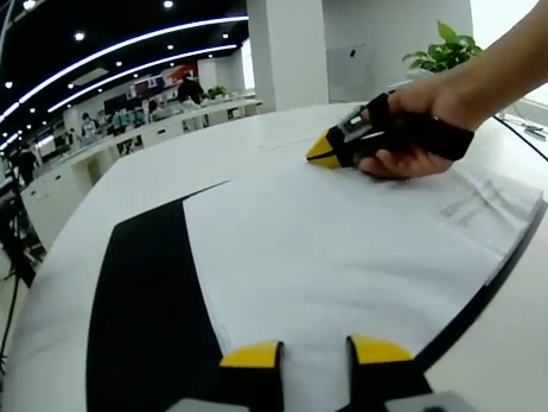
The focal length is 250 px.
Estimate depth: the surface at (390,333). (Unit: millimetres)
108 mm
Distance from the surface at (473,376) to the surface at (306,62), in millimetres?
3137 mm
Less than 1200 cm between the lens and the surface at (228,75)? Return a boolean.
true
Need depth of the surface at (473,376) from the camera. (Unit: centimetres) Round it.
7 cm
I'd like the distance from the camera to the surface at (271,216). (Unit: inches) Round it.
9 in
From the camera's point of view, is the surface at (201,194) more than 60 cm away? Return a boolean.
false
